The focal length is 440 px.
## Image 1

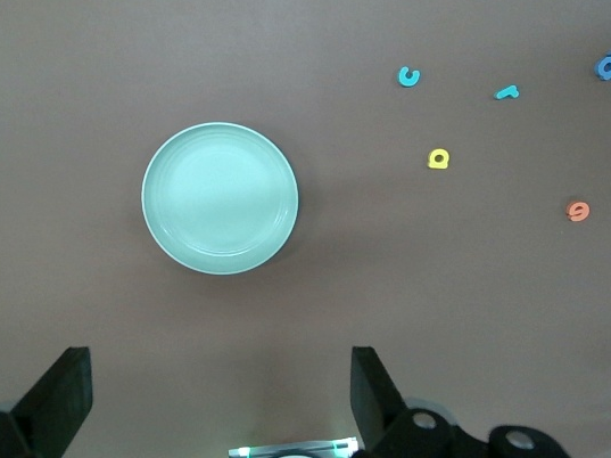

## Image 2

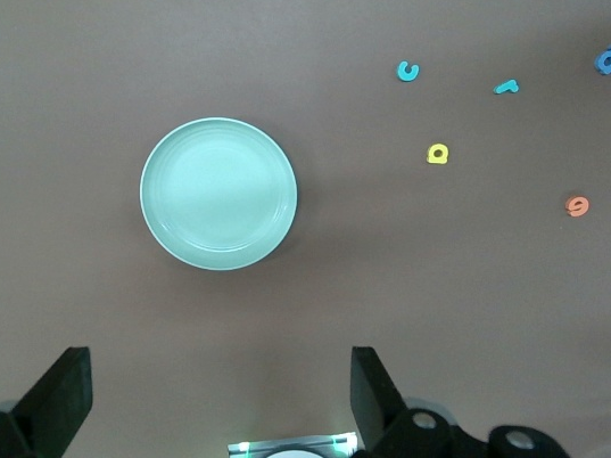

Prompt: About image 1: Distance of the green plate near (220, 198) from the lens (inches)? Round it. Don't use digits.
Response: Twenty-three inches.

